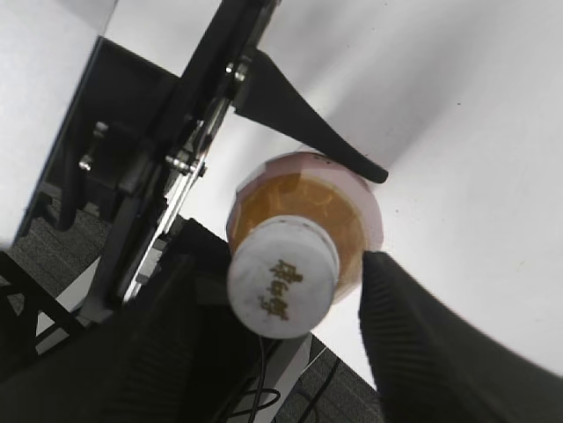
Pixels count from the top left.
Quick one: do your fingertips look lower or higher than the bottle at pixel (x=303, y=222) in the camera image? The fingertips are lower in the camera image.
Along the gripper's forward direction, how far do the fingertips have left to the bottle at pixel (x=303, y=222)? Around 0.01 meters forward.
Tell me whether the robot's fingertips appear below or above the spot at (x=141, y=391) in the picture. The robot's fingertips appear above the spot at (x=141, y=391) in the picture.
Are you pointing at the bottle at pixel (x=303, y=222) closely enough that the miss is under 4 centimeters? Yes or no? Yes
